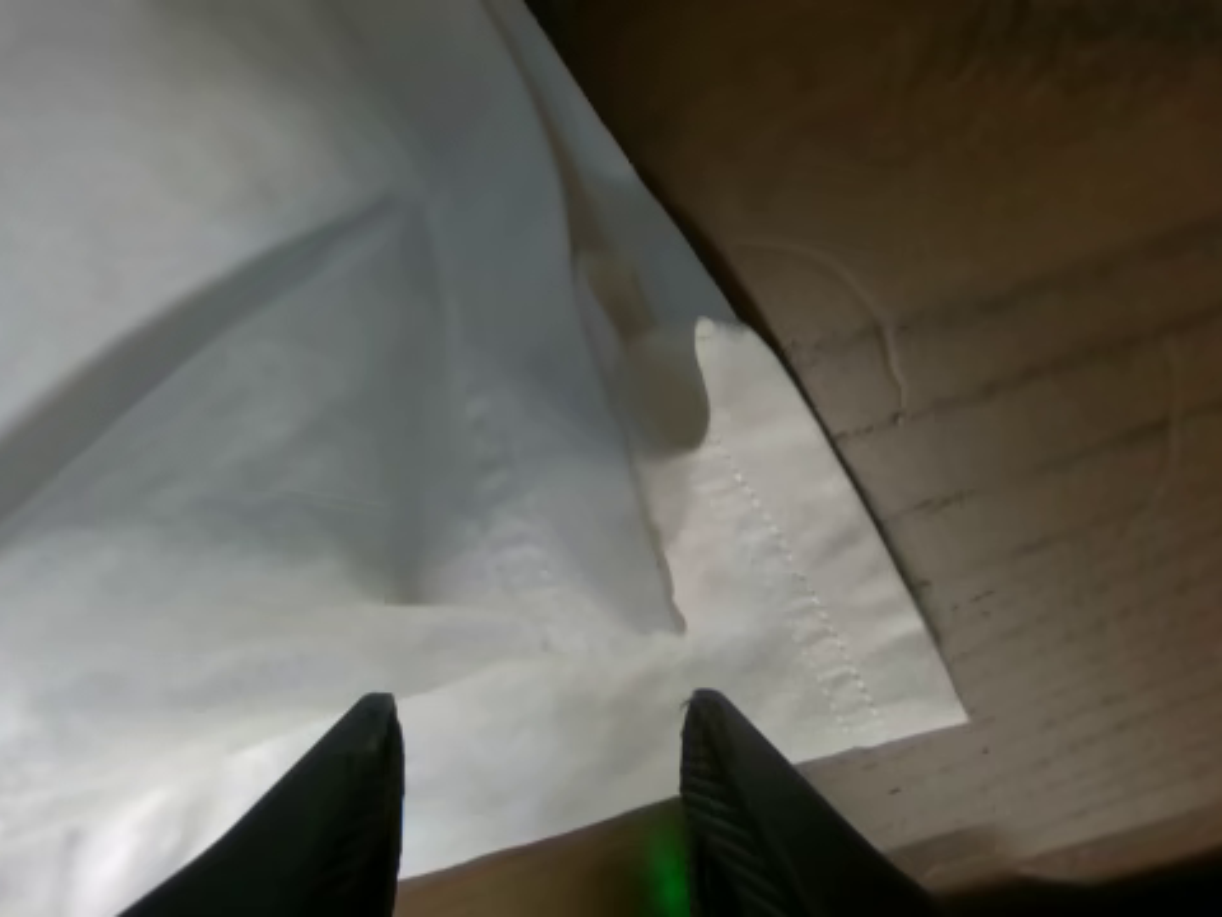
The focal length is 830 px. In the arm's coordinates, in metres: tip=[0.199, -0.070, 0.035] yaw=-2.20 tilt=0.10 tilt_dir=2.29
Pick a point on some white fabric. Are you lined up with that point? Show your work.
White fabric: pixel (222, 289)
Spot straight below the gripper: (547, 520)
Error right in the image ≈ -0.048 m
Error up in the image ≈ 0.038 m
Image right, in the arm's axes = (cos(yaw), sin(yaw)) = (cos(-2.20), sin(-2.20)) = (-0.589, -0.808)
Image up, in the arm's axes = (-sin(yaw), cos(yaw)) = (0.808, -0.589)
Move = error right × image right + error up × image up = -0.048 × (-0.589, -0.808) + 0.038 × (0.808, -0.589) = (0.059, 0.016) m
Target = tip + move = (0.199, -0.070) + (0.059, 0.016) = (0.258, -0.054) m
Distance to move = √(0.059² + 0.016²) = 0.061 m
Lined up (within 0.02 m)? 0.061 ≥ 0.02, so no
